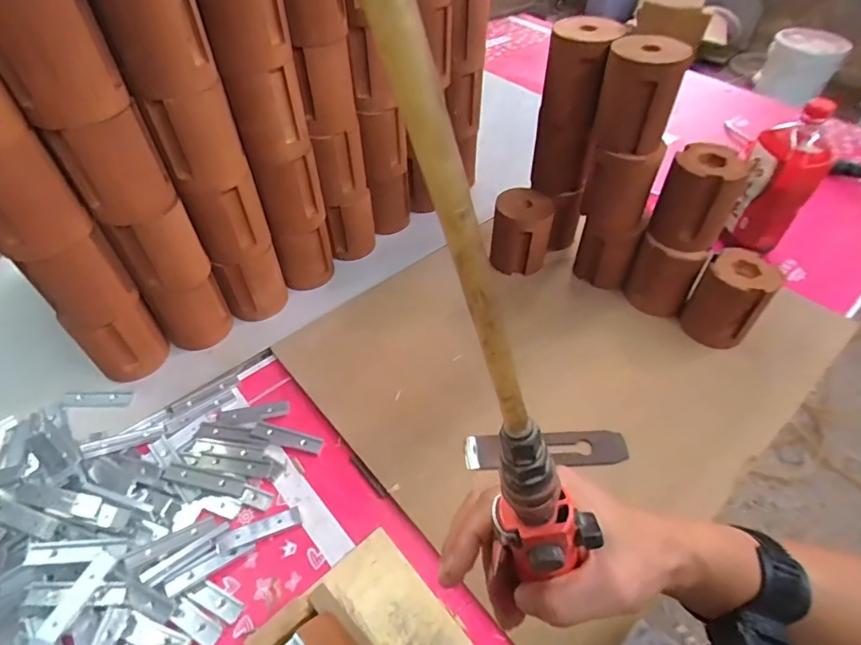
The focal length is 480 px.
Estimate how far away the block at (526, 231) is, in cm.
69.8
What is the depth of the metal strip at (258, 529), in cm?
48.3
